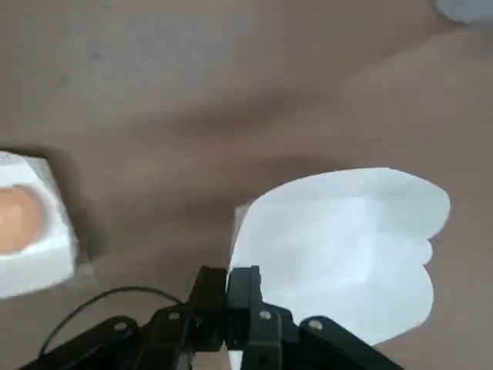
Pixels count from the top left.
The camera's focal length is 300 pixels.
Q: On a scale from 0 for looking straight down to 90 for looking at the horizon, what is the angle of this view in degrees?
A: approx. 20°
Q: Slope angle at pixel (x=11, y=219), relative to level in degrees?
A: approx. 24°
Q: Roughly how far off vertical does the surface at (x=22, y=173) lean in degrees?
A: approx. 87°
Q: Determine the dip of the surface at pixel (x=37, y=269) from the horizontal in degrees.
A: approx. 49°
